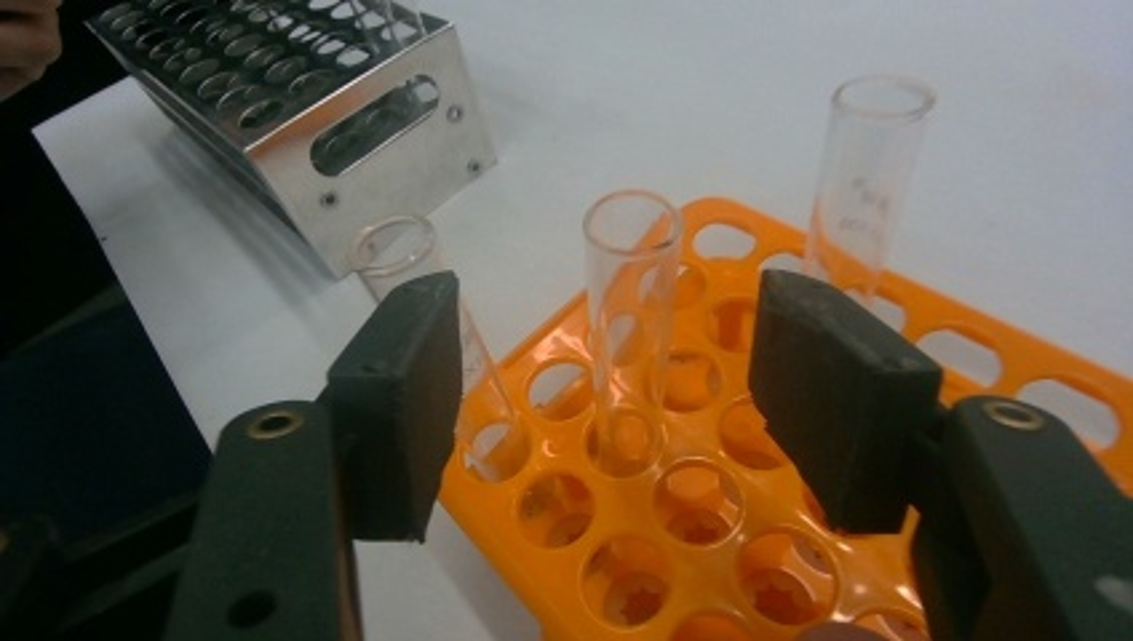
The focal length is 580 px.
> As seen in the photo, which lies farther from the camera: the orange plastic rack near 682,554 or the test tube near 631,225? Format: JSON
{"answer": "orange plastic rack"}
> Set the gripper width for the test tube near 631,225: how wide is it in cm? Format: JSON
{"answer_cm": 1.4}
